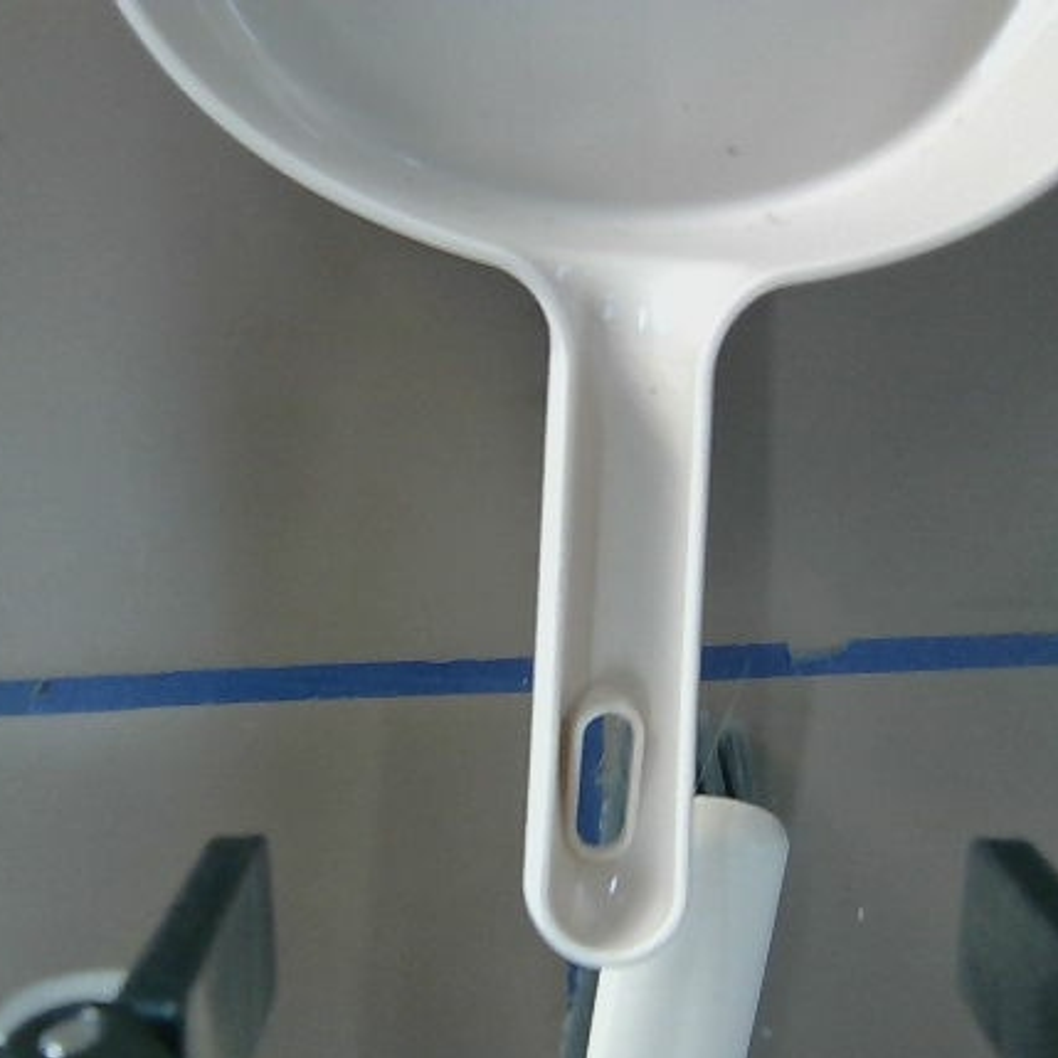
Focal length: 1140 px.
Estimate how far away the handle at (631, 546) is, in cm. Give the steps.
True span ≈ 12.2 cm
Opposite edges: (625, 961), (636, 270)
Apparent span = √((636 - 625)² + (961 - 270)²) = 691 px
Distance from the camera = focal length × true span / apparent span = 1140 × 12.2 / 691 = 20.1 cm
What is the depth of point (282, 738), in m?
0.286
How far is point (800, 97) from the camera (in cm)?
25.7
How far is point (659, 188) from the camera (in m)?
0.259
